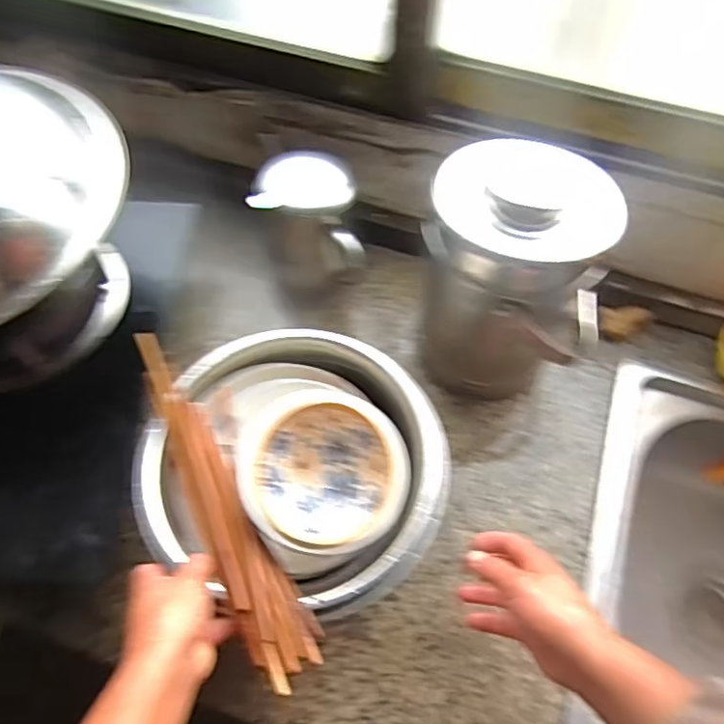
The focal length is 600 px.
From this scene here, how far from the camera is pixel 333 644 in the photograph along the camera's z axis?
558 mm

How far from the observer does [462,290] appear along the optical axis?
55.4 centimetres

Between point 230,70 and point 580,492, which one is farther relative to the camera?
point 230,70

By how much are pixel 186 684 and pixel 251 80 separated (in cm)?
61.8

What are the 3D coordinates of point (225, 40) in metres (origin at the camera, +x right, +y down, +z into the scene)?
(-0.155, -0.364, 0.674)

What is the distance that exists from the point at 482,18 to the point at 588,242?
285 mm

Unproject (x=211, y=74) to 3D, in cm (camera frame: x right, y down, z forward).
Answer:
(-17.8, -34.1, 70.7)

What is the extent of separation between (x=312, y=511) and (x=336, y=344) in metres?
0.168

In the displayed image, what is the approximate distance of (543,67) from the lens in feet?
2.166

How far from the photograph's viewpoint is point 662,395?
0.693 metres

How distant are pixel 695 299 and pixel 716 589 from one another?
38.8cm

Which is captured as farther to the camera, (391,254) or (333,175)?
(391,254)

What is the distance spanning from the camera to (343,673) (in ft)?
1.801

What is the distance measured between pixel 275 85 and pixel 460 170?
28.9cm

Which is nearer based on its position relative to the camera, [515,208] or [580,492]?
[515,208]

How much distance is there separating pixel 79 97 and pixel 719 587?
94.4 cm

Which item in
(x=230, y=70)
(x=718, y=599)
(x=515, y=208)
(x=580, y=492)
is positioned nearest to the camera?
(x=515, y=208)

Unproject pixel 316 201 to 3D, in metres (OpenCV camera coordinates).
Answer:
(-0.050, -0.175, 0.651)

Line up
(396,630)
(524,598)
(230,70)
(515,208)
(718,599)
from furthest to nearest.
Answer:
(718,599) > (230,70) > (396,630) > (515,208) > (524,598)

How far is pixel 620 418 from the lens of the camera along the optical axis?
2.192ft

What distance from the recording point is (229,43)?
67.8cm

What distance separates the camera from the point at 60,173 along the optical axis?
1.737 ft

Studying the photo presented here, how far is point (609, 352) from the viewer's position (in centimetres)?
71.4
